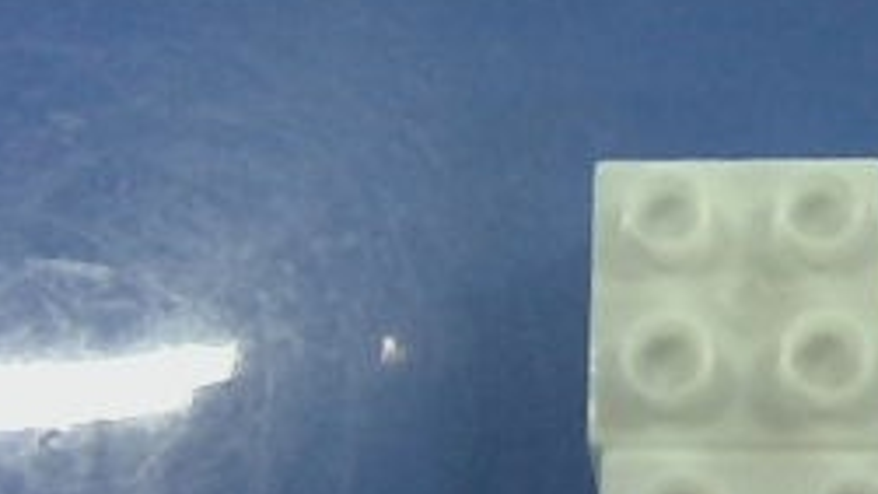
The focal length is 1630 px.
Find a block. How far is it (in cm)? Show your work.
Pixel: (746, 275)
Edges: (746, 162), (746, 446)
Apparent span = 446 − 162 = 284 px
True span ≈ 3.1 cm
Depth = focal length × true span ÷ apparent span = 1630 × 3.1 ÷ 284 = 17.8 cm
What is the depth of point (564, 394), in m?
0.186
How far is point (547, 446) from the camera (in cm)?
18.3
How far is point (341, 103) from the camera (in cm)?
20.7
